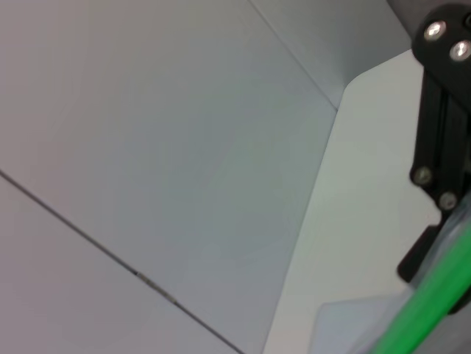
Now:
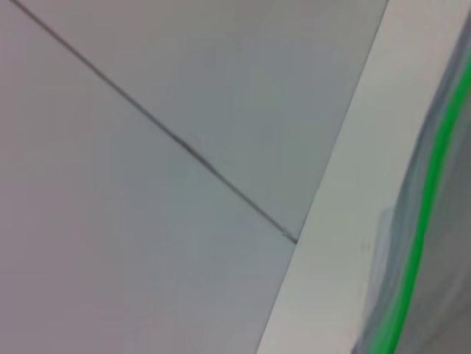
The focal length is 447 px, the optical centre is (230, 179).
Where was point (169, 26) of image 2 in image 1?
[132, 168]
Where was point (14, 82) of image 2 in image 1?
out of view
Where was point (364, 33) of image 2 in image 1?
[314, 149]
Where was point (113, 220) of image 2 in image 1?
out of view
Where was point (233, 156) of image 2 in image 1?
[194, 284]
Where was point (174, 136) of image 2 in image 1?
[135, 273]
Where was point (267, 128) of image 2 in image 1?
[226, 251]
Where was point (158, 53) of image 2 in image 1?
[121, 195]
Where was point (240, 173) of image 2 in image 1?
[201, 300]
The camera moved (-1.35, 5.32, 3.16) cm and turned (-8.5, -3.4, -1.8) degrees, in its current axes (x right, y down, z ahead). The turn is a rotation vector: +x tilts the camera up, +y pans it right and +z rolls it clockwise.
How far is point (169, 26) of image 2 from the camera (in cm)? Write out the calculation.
Same point in image 1: (132, 168)
Lens distortion: small
With the camera's turn undone = (132, 168) rotated by (8.5, 3.4, 1.8) degrees = (160, 99)
Parallax in y = 99 - 26 = 73 px
Pixels from centre = 99 - 179 = -80 px
Depth = (focal length × move down - pixels from centre × move ahead) / parallax = (447 × 5.32 - (-80) × 3.16) / 73 = (2378.04 - (-252.8)) / 73 = 2630.84 / 73 = 36.0 cm
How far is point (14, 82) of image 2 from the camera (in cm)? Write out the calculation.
Same point in image 1: out of view, so can't triangulate
Depth by eye ≈ 28.9 cm
